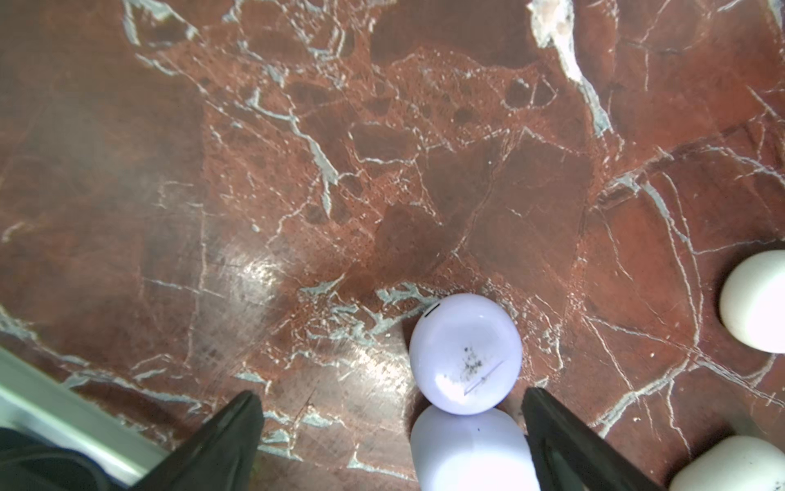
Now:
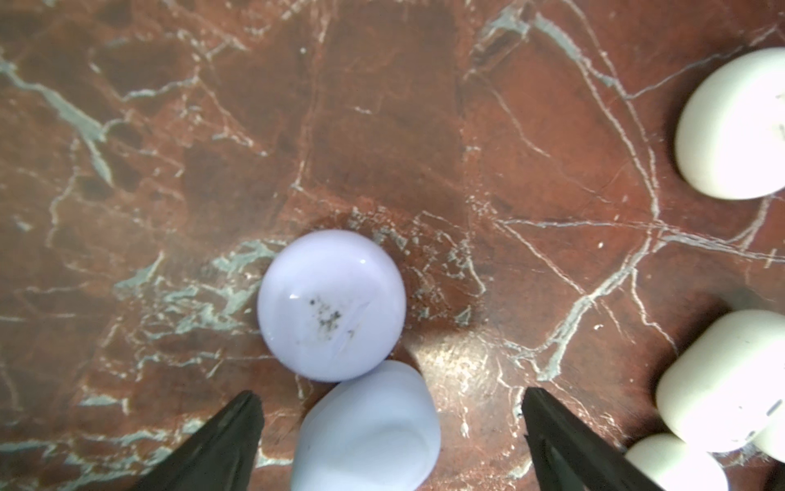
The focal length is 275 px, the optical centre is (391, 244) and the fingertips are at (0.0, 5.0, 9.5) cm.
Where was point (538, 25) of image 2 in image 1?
[646, 189]
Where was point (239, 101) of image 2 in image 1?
[436, 184]
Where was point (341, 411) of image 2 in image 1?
[454, 438]
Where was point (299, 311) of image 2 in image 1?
[454, 353]
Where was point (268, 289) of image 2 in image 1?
[431, 328]
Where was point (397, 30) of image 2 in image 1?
[554, 167]
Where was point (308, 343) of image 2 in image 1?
[453, 378]
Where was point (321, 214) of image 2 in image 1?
[465, 277]
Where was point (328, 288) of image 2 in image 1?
[479, 342]
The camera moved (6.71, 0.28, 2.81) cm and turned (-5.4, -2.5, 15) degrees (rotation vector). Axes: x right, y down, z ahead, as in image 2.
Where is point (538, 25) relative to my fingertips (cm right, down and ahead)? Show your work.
Match in image 1: (646, 189)
Lens distortion: small
Without the rotation = (646, 189) rotated by (5.4, 2.5, -15) degrees = (650, 87)
Disparity in x = 650 - 538 = 112 px
Pixels from centre = 650 - 391 = 259 px
Depth = (focal length × move right - pixels from centre × move ahead) / disparity = (275 × 6.71 - 259 × 2.81) / 112 = (1845.25 - 727.79) / 112 = 1117.46 / 112 = 10.0 cm
Right of the camera ≈ 5.3 cm
Down from the camera ≈ -7.5 cm
Offset = (right, down, depth) - fingertips = (5.3, -7.5, 10.0) - (0.0, 5.0, 9.5) = (5.3, -12.5, 0.5) cm
Would closing now pinch that exact spot? no
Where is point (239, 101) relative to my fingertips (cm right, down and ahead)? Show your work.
Match in image 1: (436, 184)
Lens distortion: small
Without the rotation = (436, 184) rotated by (5.4, 2.5, -15) degrees = (429, 144)
Disparity in x = 429 - 239 = 190 px
Pixels from centre = 429 - 391 = 38 px
Depth = (focal length × move right - pixels from centre × move ahead) / disparity = (275 × 6.71 - 38 × 2.81) / 190 = (1845.25 - 106.78) / 190 = 1738.47 / 190 = 9.1 cm
Right of the camera ≈ -5.1 cm
Down from the camera ≈ -4.5 cm
Offset = (right, down, depth) - fingertips = (-5.1, -4.5, 9.1) - (0.0, 5.0, 9.5) = (-5.1, -9.5, -0.4) cm
Would closing now pinch that exact spot? no
